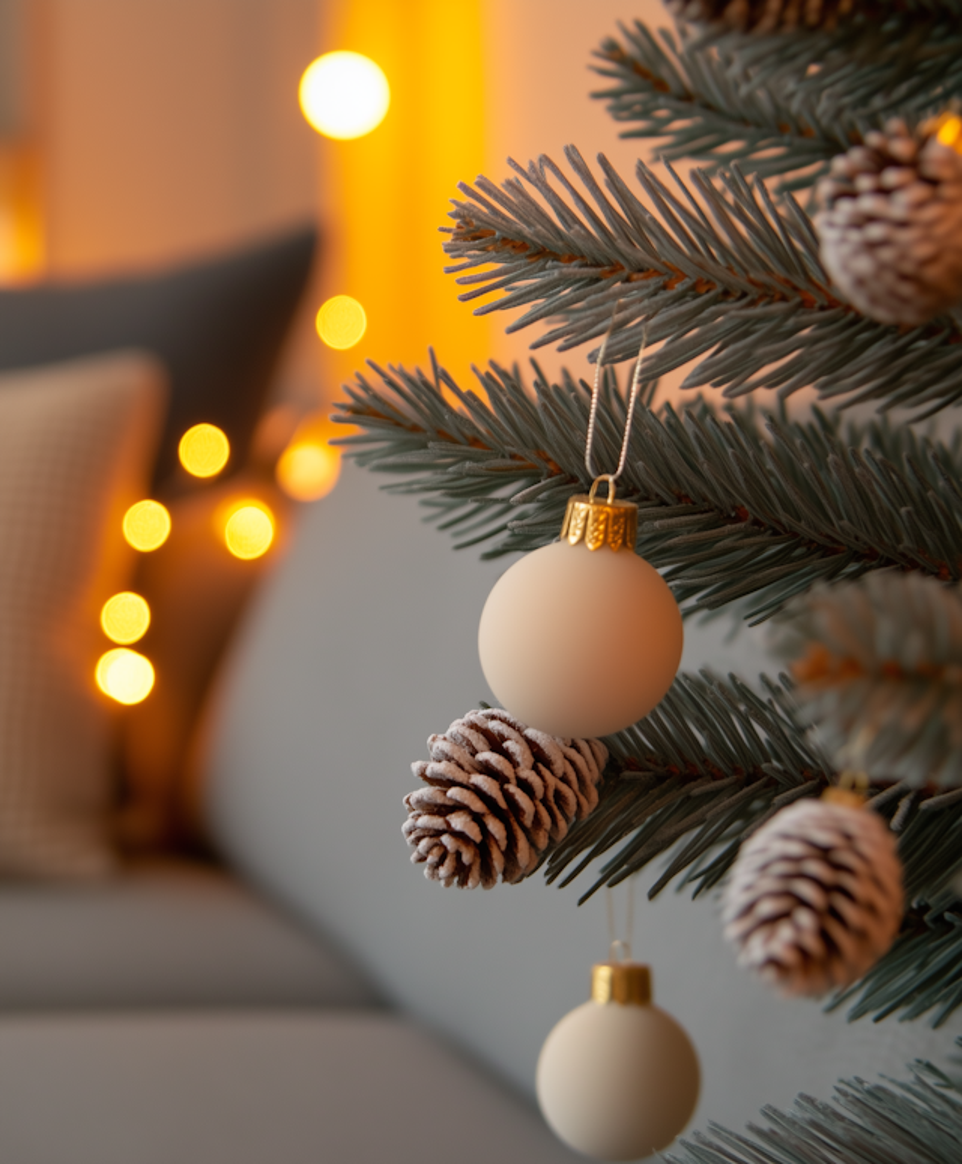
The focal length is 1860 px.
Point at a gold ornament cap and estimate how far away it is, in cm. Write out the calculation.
Location: (600, 521)
Endpoints: (565, 516), (636, 525)
Apparent size = sqrt((636 - 565)^2 + (525 - 516)^2) = 72 px
Physical size ≈ 2.2 cm
Distance = focal length * physical size / apparent size = 1860 * 2.2 / 72 = 56.8 cm
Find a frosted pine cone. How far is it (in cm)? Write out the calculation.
Location: (815, 897)
Endpoints: (776, 984), (856, 802)
Apparent size = sqrt((856 - 776)^2 + (984 - 802)^2) = 199 px
Physical size ≈ 5.0 cm
Distance = focal length * physical size / apparent size = 1860 * 5.0 / 199 = 46.7 cm
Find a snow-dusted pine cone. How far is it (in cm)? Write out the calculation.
Location: (496, 797)
Endpoints: (411, 857), (598, 740)
Apparent size = sqrt((598 - 411)^2 + (857 - 740)^2) = 221 px
Physical size ≈ 6.9 cm
Distance = focal length * physical size / apparent size = 1860 * 6.9 / 221 = 58.1 cm
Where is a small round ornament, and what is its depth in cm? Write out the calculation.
Location: (583, 627)
Endpoints: (556, 733), (614, 483)
Apparent size = sqrt((614 - 556)^2 + (733 - 483)^2) = 257 px
Physical size ≈ 7.7 cm
Distance = focal length * physical size / apparent size = 1860 * 7.7 / 257 = 55.7 cm
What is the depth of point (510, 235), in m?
0.59
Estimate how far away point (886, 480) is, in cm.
59.8
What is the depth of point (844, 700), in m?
0.44
